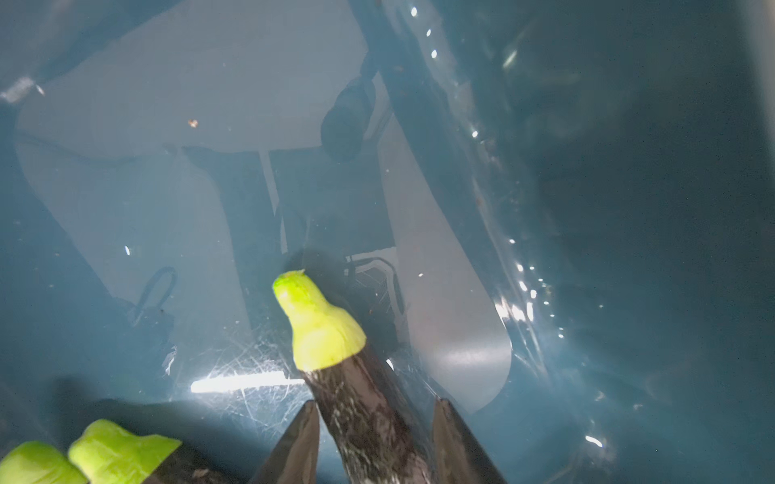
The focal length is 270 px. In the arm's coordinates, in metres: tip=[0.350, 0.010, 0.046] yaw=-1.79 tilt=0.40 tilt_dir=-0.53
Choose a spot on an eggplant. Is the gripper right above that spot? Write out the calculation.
Eggplant: at (365, 411)
Spot straight below the gripper: (377, 411)
Offset right in the image ≈ -0.005 m
Offset up in the image ≈ 0.002 m
Image right, in the arm's axes = (cos(yaw), sin(yaw)) = (cos(-1.79), sin(-1.79)) = (-0.217, -0.976)
Image up, in the arm's axes = (-sin(yaw), cos(yaw)) = (0.976, -0.217)
Move = offset right * image right + offset up * image up = -0.005 * (-0.217, -0.976) + 0.002 * (0.976, -0.217) = (0.003, 0.004) m
New position = tip + move = (0.350, 0.010) + (0.003, 0.004) = (0.353, 0.014) m
Distance to move = sqrt(0.003^2 + 0.004^2) = 0.005 m
Lined up (within 0.02 m)? 0.005 < 0.02, so yes
